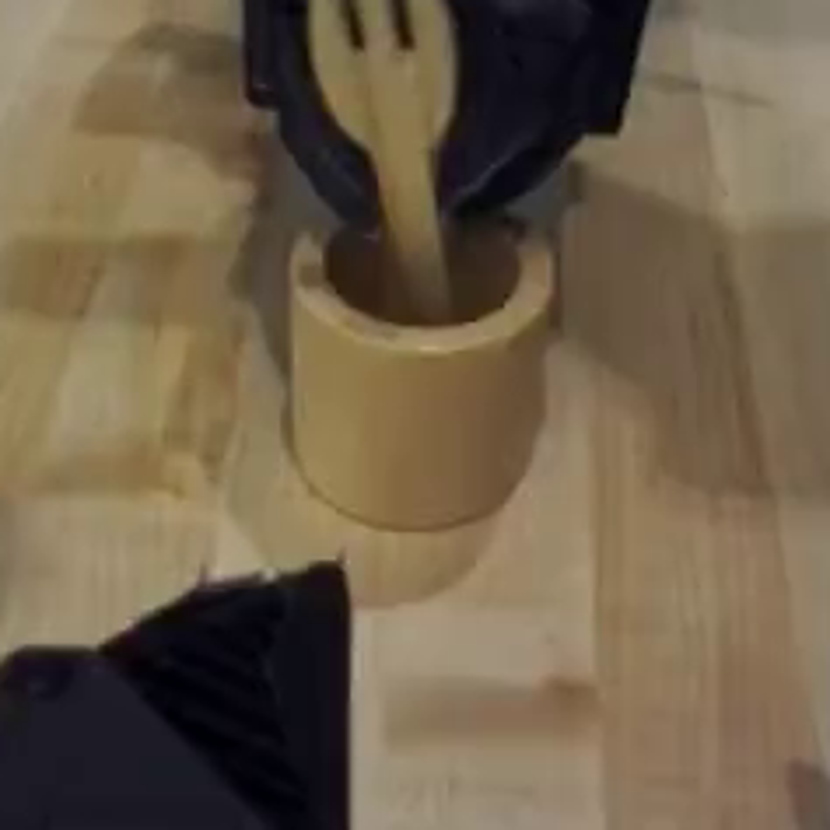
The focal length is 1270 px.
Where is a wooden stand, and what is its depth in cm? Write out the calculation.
Pixel: (415, 397)
Endpoints: (292, 378), (544, 378)
Size in pixels = 544 − 292 = 252 px
True size ≈ 5.7 cm
Depth = focal length × true size / size in pixels = 1270 × 5.7 / 252 = 28.7 cm
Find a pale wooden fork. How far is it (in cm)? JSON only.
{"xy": [383, 82], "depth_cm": 24.1}
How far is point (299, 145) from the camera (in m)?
0.281
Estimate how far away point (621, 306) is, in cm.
35.9
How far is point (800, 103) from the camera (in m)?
0.431
